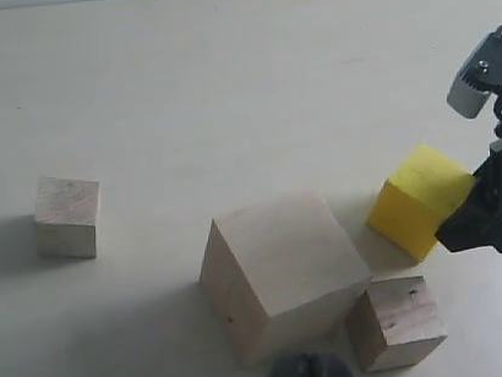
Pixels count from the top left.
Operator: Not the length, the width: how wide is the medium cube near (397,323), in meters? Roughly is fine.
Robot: Close to 0.07 m.
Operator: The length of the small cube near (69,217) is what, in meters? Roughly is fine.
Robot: About 0.06 m.
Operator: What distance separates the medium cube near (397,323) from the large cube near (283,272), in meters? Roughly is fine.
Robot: Approximately 0.09 m.
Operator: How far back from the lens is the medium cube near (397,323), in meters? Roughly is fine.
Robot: Maybe 0.41 m.
